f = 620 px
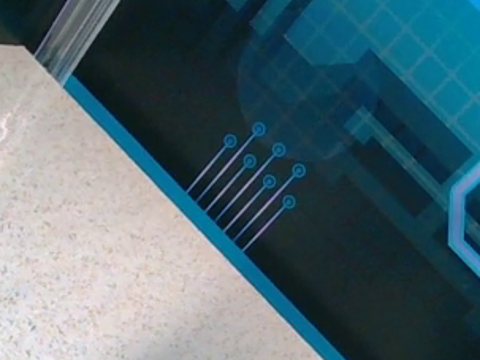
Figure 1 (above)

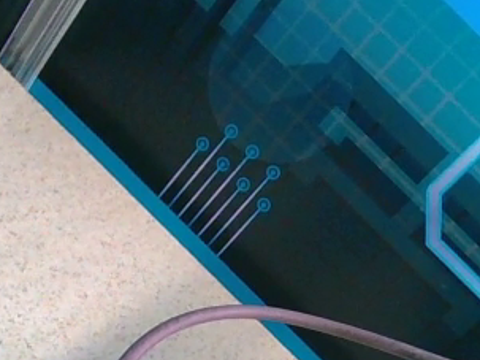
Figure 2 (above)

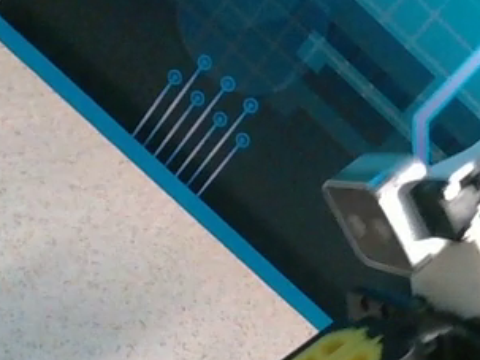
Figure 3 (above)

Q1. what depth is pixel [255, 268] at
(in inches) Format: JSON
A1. {"estimate_in": 29.6}

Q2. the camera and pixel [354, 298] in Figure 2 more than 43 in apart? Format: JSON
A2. {"estimate": false}

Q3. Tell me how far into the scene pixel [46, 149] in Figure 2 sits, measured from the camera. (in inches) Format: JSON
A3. {"estimate_in": 28.8}

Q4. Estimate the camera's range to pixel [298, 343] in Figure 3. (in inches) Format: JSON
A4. {"estimate_in": 26.4}

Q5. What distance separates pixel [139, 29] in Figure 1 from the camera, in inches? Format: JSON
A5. {"estimate_in": 33.5}

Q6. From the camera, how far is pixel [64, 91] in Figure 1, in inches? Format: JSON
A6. {"estimate_in": 32.6}

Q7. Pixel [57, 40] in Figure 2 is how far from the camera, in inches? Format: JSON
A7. {"estimate_in": 33.5}

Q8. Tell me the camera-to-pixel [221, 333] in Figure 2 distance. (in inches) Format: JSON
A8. {"estimate_in": 26.3}

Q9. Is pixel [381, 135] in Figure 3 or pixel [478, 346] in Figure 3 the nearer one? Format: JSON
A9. {"estimate": "pixel [478, 346] in Figure 3"}

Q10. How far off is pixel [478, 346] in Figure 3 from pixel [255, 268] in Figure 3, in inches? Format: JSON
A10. {"estimate_in": 21.4}

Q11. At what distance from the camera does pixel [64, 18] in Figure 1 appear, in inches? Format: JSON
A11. {"estimate_in": 33.6}

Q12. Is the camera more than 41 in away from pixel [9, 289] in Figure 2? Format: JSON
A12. {"estimate": false}

